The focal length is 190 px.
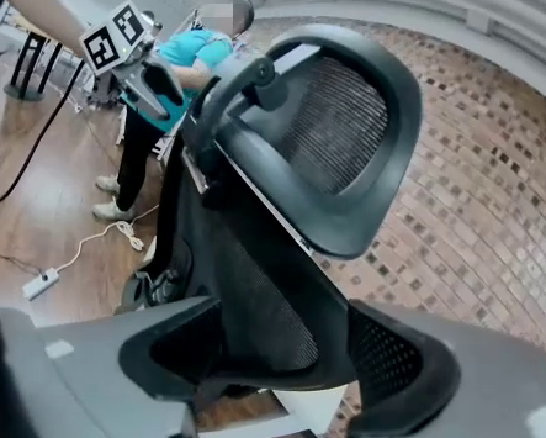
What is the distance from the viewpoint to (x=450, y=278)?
0.592 m

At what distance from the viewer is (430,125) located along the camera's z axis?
69.4cm

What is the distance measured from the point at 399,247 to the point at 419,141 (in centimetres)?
53.8

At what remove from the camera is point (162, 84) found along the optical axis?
0.270m

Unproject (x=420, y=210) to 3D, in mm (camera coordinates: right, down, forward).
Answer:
(670, -30, 704)

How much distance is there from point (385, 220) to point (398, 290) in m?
0.331

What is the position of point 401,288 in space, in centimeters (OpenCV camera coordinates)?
(56.9, 31.9, 71.0)

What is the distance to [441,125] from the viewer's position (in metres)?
0.662

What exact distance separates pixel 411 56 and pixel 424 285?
135.0 centimetres

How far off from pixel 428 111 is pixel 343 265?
93.5 cm

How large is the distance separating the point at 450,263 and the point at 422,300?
203mm

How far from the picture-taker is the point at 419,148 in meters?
0.722

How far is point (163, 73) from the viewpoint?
25.5cm

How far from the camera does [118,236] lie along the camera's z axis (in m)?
1.118

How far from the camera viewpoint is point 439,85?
662 mm

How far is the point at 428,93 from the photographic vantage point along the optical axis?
2.295ft

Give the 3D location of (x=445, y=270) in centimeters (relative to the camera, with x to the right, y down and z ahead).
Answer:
(73.7, 23.8, 61.1)
